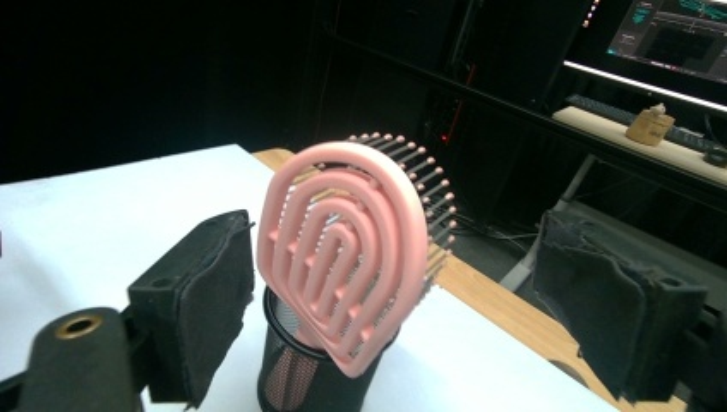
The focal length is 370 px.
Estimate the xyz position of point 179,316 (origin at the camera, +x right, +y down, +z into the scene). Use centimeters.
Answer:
(-3.1, 1.9, 6.3)

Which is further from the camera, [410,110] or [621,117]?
[410,110]

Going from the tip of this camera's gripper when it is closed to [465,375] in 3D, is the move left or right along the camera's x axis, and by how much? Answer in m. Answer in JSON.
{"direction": "right", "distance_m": 0.084}

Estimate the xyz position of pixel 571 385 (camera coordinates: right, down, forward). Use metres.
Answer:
(0.200, 0.172, 0.354)

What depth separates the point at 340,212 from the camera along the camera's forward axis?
0.444 ft

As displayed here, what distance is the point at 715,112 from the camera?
3.886ft

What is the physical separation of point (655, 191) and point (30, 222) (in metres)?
1.726

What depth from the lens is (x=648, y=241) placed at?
4.606 feet

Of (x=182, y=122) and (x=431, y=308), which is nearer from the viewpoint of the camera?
(x=431, y=308)

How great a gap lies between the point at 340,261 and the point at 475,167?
5.937ft

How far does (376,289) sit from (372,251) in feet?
0.045

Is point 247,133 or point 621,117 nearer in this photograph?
point 621,117

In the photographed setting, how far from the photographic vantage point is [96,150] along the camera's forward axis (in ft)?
3.614

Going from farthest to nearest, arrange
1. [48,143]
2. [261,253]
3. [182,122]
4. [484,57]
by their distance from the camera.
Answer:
[484,57] → [182,122] → [48,143] → [261,253]

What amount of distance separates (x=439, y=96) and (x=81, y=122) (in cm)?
151.1

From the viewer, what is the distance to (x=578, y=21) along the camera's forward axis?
1277 mm

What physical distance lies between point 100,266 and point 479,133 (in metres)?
1.771

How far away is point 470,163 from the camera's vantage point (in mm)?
1906

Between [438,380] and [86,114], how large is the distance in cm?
117.1

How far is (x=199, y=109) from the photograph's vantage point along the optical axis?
1.278 meters

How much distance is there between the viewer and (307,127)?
59.73 inches

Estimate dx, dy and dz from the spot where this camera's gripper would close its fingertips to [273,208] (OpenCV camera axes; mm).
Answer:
(-46, -5, 45)

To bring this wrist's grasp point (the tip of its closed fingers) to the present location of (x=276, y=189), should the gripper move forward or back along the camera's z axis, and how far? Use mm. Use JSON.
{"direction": "forward", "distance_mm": 39}

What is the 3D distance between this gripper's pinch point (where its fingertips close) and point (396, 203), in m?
0.011

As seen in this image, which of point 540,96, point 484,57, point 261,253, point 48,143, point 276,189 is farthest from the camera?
point 484,57

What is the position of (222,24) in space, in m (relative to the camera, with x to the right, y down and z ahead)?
(-0.451, -0.579, 1.188)

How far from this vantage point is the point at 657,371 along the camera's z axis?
0.219 feet
